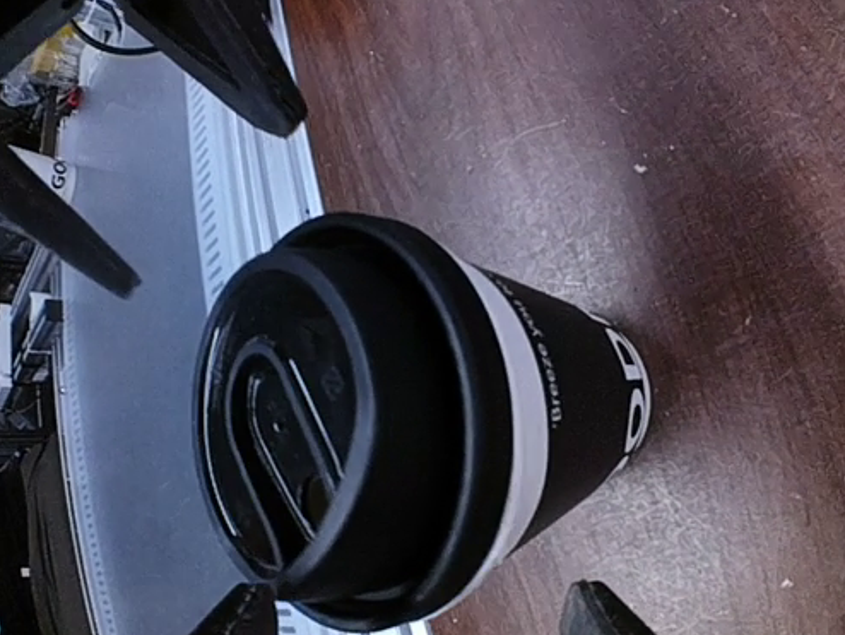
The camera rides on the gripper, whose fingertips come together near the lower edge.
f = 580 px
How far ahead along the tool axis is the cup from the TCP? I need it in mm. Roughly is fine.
11 millimeters
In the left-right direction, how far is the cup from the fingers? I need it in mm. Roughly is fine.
left: 2 millimeters
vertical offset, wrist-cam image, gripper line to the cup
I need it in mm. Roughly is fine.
up: 37 millimeters
